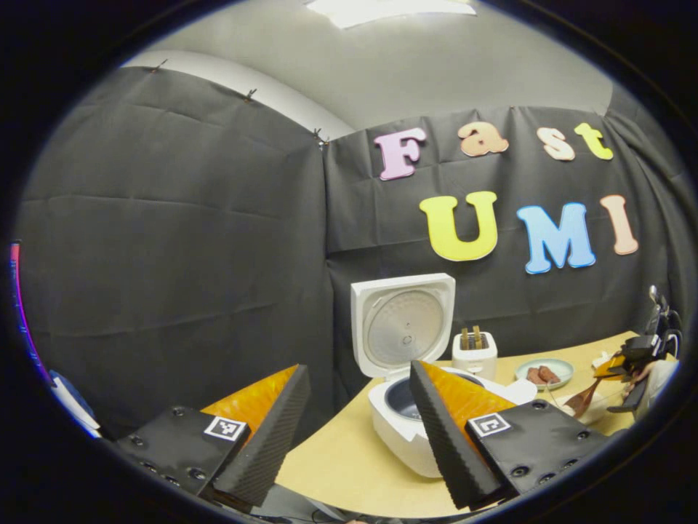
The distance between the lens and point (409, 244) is one thousand forty-six millimetres.
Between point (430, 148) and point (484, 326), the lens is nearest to point (484, 326).
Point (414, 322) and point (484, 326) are five hundred fifty millimetres apart.
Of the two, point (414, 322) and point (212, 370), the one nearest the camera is point (414, 322).
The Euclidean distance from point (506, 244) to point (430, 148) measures six hundred eighty-seven millimetres.
